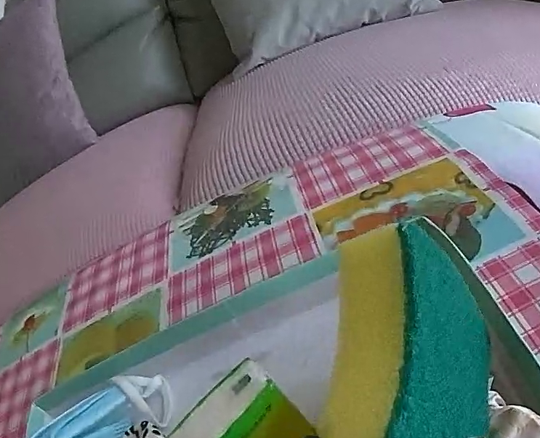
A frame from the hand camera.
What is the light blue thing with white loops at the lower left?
It looks like a disposable face mask.
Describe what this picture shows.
A box holding a sponge, a face mask and a green and white pack sits on a patterned tablecloth in front of a sofa with pink covers.
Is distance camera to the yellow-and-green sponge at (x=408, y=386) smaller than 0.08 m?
no
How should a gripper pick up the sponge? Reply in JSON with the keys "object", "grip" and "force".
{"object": "sponge", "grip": "close the jaws on its two opposite sides", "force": "gentle, since it is soft and squashes easily"}
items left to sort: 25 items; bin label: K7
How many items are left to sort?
25 items
